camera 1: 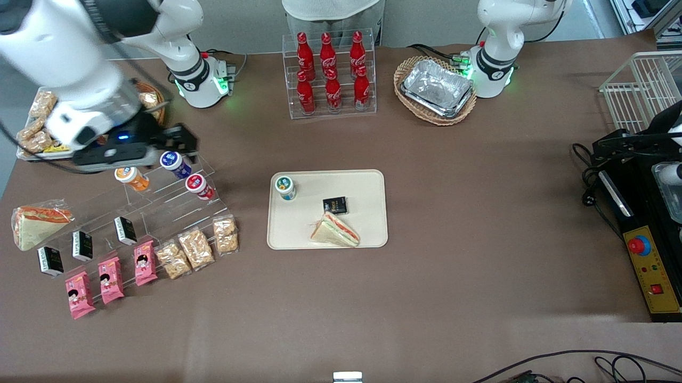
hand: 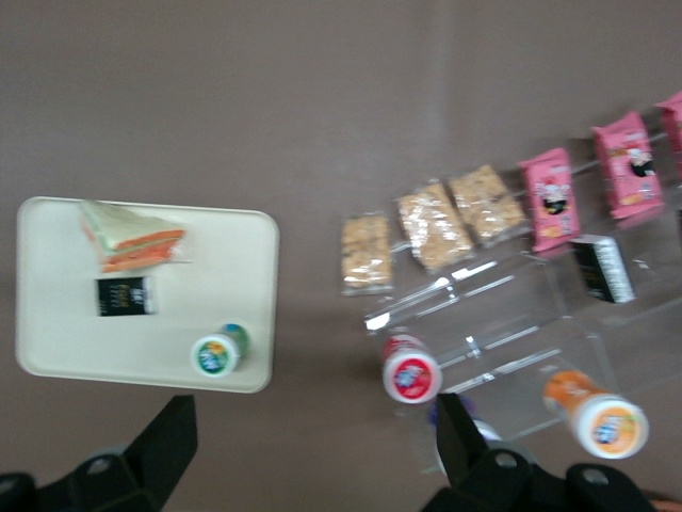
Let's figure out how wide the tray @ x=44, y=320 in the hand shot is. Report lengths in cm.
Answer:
About 26.6 cm.
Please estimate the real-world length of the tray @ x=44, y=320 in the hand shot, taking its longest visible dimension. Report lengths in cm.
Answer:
About 39.2 cm.
